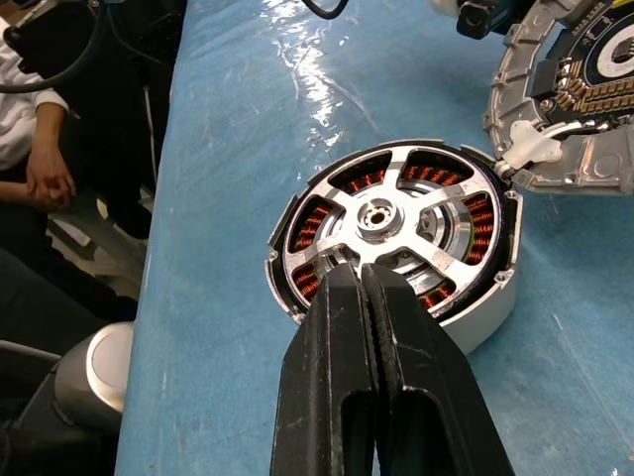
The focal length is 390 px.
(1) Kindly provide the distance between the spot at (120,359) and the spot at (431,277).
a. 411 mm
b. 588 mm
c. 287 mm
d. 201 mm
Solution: c
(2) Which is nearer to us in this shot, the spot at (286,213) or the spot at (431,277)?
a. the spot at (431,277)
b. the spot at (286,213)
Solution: a
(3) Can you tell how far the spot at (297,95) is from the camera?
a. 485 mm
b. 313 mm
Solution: b
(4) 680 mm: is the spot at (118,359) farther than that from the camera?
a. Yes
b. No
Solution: b
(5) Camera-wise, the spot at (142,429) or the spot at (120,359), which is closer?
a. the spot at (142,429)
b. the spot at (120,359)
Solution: a
